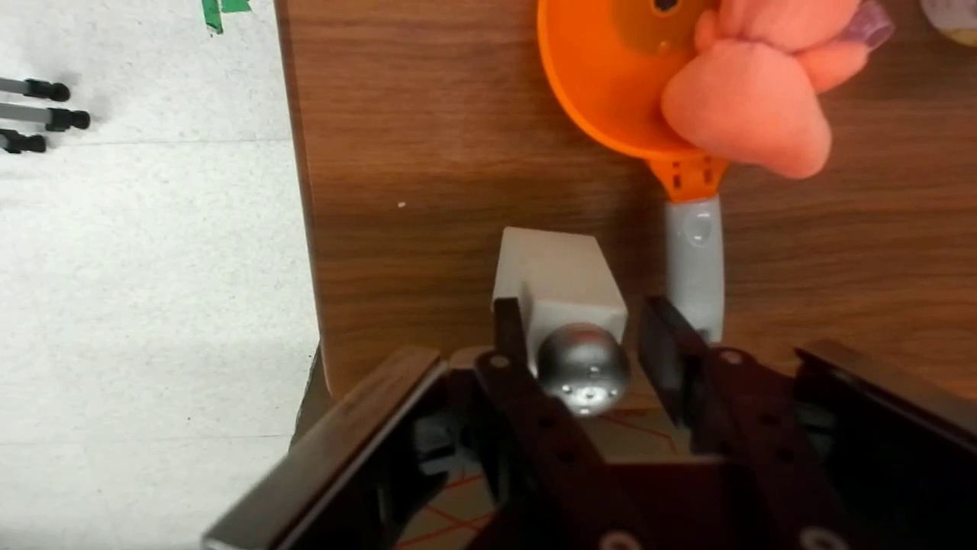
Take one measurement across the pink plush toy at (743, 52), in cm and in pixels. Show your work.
Actual size ~ 4.1 cm
Opposite edges: (695, 29), (823, 92)
Size in the image = sqrt((823 - 695)**2 + (92 - 29)**2) = 143 px
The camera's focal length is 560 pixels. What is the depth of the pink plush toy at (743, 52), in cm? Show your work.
Distance from the camera = focal length * actual size / size in the image = 560 * 4.1 / 143 = 16.1 cm
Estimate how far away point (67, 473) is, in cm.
115.5
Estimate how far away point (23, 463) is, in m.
1.14
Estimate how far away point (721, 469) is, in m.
0.09
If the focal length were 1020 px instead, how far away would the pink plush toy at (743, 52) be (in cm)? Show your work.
Distance from the camera = focal length * actual size / size in the image = 1020 * 4.1 / 143 = 29.2 cm
